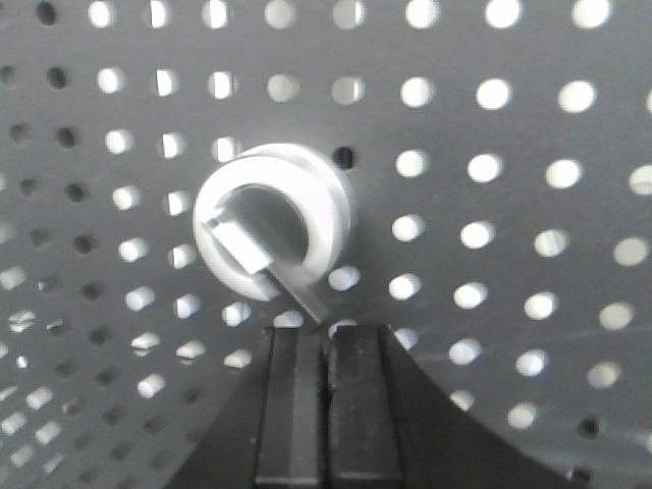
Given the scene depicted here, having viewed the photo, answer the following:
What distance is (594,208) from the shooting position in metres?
0.122

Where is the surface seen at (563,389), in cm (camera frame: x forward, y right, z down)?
(13.4, 6.3, 4.3)

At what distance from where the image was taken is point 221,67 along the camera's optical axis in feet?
0.443

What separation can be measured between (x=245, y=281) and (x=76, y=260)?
0.069m

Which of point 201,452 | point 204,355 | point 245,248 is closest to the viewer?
point 201,452

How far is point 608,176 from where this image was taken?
4.69 inches

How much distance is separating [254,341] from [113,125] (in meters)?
0.077

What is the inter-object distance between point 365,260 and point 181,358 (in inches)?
2.85

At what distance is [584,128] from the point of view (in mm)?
121

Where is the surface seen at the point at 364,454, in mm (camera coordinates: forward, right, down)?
(74, 6, 33)

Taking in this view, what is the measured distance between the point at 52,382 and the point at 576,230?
0.596 feet

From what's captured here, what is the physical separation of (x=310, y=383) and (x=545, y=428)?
0.087m

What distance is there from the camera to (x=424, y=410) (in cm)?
7.8

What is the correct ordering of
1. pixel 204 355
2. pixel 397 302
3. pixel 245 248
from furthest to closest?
pixel 204 355, pixel 397 302, pixel 245 248

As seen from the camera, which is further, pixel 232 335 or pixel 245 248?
pixel 232 335

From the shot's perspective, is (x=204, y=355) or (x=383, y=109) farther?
(x=204, y=355)

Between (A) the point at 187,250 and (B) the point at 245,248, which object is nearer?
(B) the point at 245,248

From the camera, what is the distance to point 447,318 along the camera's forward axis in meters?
0.140

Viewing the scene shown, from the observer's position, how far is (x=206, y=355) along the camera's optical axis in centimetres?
16.4

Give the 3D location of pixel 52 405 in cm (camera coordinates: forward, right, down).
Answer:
(19.0, -10.2, 6.7)

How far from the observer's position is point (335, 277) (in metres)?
0.146

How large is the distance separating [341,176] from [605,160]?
0.064 m

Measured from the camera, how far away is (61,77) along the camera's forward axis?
148mm
